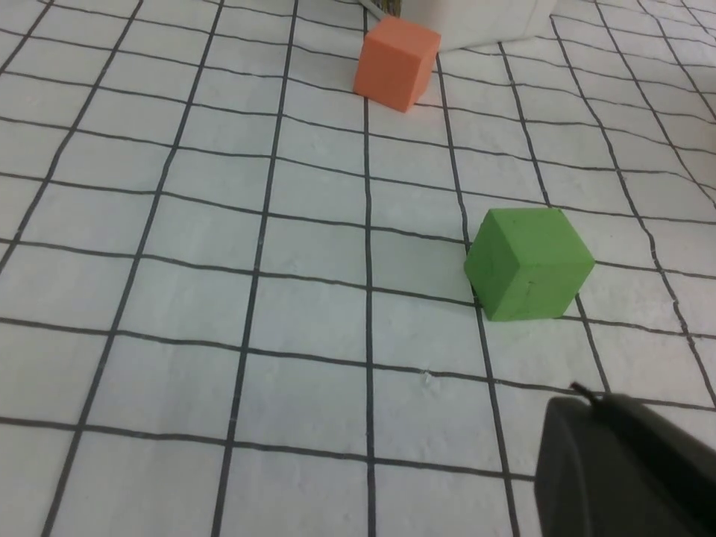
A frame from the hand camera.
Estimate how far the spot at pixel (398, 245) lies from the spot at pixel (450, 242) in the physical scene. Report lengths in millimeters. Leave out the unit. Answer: 26
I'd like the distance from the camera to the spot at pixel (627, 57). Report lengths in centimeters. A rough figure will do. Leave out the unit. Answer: 52
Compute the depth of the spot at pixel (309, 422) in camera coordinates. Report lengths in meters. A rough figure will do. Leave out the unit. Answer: 0.23
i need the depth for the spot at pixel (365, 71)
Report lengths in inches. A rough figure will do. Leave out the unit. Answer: 15
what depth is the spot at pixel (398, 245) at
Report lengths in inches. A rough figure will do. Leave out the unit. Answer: 12
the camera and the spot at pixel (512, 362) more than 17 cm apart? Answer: yes
